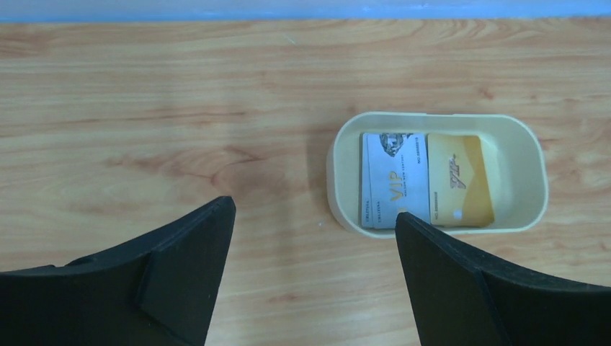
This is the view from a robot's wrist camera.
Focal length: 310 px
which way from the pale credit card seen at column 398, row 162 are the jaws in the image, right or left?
left
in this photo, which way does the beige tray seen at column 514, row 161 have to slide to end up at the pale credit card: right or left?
left
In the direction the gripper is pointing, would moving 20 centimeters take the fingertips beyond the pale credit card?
yes
